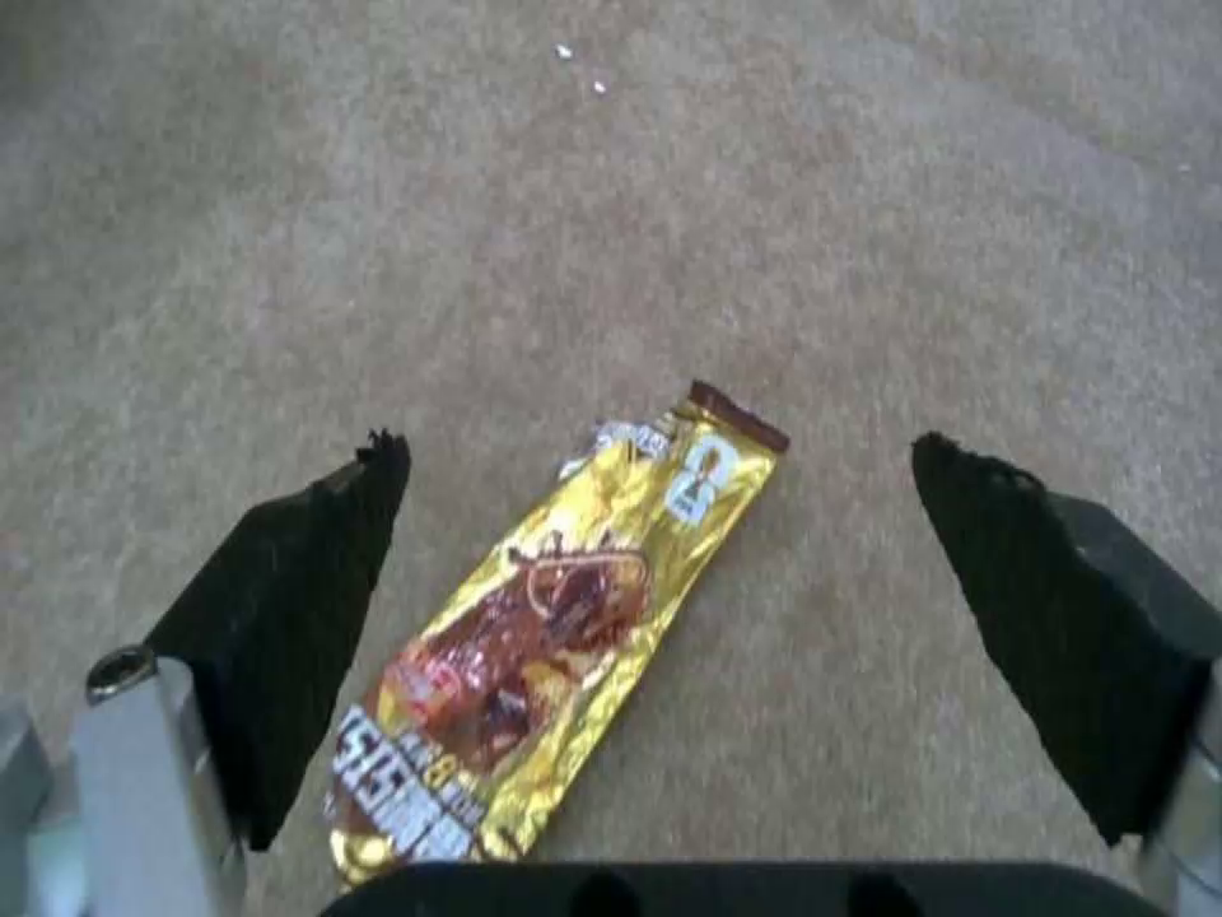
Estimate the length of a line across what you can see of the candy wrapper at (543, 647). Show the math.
Real span ≈ 7.2 cm
Opposite edges: (455, 591), (625, 699)
Span in the image = √((625 - 455)² + (699 - 591)²) = 201 px
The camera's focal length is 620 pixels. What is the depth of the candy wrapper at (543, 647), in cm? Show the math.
Distance from the camera = focal length × real span / span in the image = 620 × 7.2 / 201 = 22.2 cm
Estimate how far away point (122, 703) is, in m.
0.065
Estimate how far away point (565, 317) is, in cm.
29.8
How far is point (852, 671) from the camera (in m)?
0.247
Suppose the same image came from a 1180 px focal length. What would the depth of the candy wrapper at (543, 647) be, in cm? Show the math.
Distance from the camera = focal length × real span / span in the image = 1180 × 7.2 / 201 = 42.3 cm
